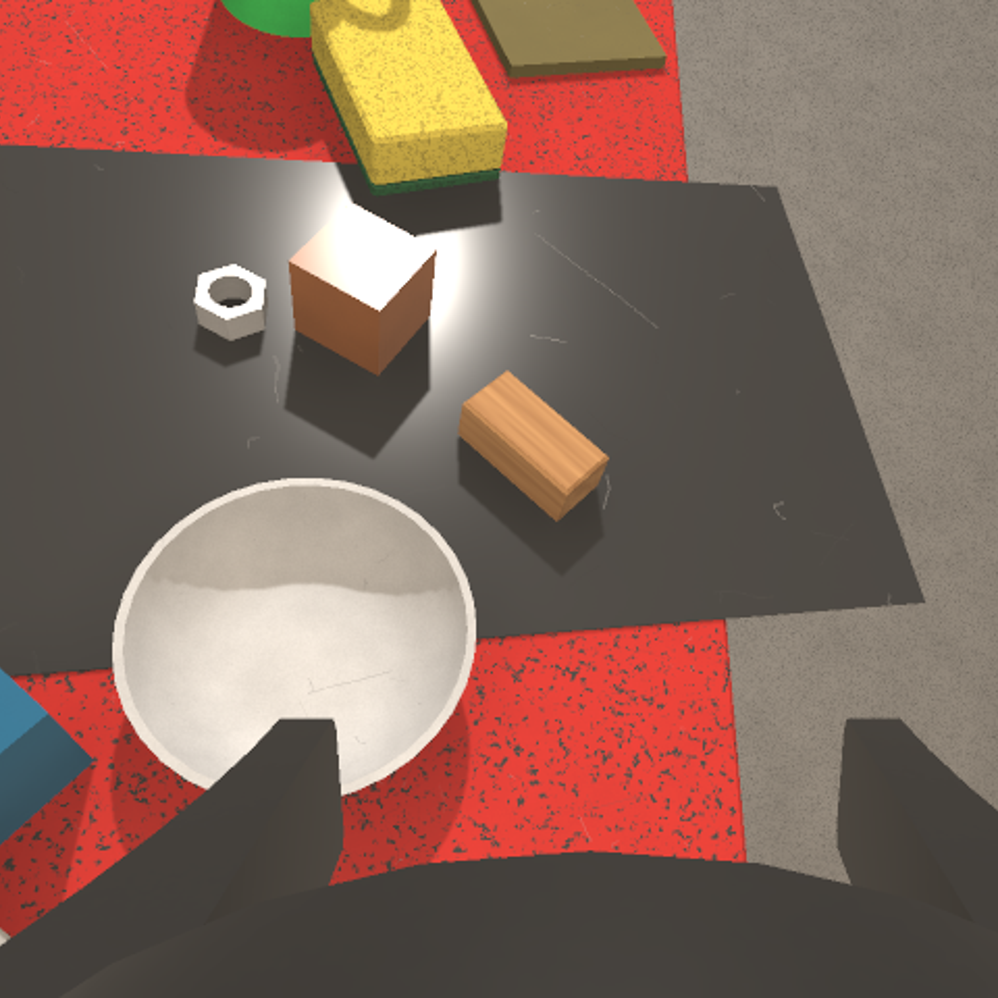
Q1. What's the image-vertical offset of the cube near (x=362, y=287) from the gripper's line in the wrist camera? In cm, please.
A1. Roughly 4.9 cm up.

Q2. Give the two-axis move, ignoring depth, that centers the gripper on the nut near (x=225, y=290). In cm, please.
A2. You'd go 15.2 cm left and 4.7 cm up.

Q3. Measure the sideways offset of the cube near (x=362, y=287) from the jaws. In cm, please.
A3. My estimate is 8.8 cm left.

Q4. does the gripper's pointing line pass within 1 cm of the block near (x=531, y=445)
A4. No

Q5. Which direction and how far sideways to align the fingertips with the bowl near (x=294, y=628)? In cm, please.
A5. Something like 10.4 cm left.

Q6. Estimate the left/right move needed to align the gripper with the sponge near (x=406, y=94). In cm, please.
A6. From here, 8.5 cm left.

